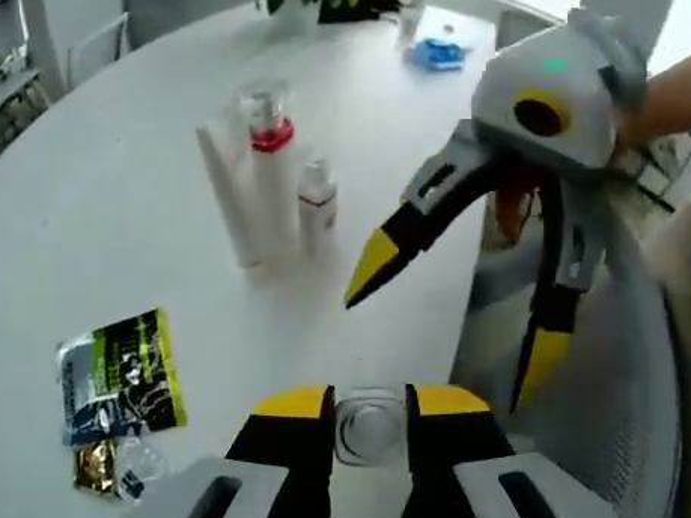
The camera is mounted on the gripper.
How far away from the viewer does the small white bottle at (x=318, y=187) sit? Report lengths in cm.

24.8

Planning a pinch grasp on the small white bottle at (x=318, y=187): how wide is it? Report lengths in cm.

3.2

